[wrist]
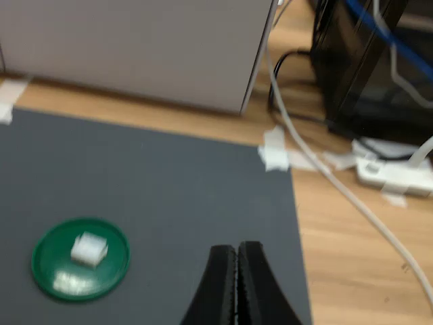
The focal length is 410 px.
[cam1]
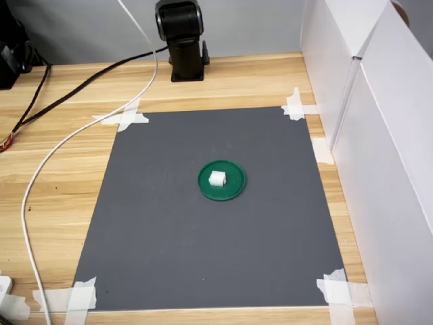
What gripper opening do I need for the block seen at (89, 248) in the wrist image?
I'd put it at 3.2 cm.

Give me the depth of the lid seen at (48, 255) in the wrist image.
38.1 cm.

